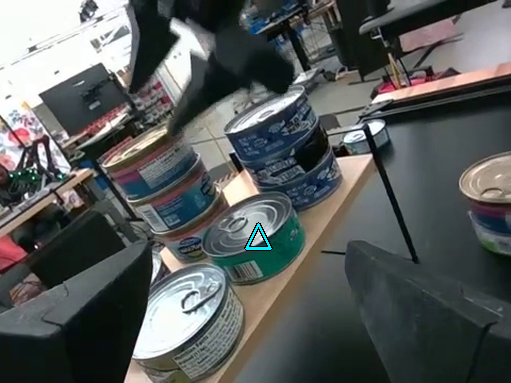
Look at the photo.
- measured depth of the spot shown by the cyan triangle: 268 mm.
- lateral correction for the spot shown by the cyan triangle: Right.
